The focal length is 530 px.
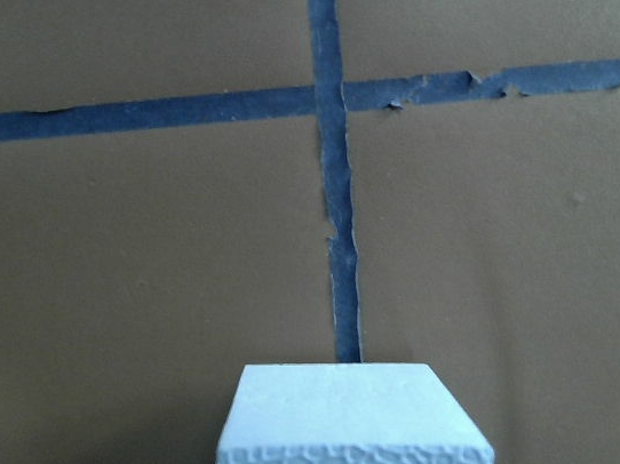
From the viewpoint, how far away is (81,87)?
0.178 metres

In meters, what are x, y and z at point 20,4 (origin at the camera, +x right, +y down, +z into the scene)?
(-0.098, -0.077, 0.177)

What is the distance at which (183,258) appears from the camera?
17.9 centimetres

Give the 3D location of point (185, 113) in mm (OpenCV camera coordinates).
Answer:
(-42, -40, 178)

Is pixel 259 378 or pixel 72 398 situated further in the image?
pixel 72 398

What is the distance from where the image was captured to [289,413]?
0.130 metres

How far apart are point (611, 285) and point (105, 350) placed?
0.565ft

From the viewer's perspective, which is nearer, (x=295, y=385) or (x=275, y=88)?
(x=295, y=385)

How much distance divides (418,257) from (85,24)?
13.7 cm

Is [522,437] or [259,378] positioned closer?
[259,378]

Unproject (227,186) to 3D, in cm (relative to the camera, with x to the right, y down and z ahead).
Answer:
(-2.8, -1.5, 17.8)

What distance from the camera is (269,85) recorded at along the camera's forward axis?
17.7cm

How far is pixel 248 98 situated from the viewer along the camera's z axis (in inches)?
6.99

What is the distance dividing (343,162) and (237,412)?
8.8cm

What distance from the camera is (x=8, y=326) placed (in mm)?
180

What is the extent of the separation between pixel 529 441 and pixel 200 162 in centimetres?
14.6

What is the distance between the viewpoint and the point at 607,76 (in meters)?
0.177

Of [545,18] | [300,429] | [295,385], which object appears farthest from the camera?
[545,18]

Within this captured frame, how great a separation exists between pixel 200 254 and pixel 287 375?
51 mm

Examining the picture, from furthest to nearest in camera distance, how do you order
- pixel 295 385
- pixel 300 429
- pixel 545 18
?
1. pixel 545 18
2. pixel 295 385
3. pixel 300 429

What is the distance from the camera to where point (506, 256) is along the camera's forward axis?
0.585 ft

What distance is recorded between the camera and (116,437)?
181 mm

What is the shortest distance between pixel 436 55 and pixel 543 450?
13.8cm
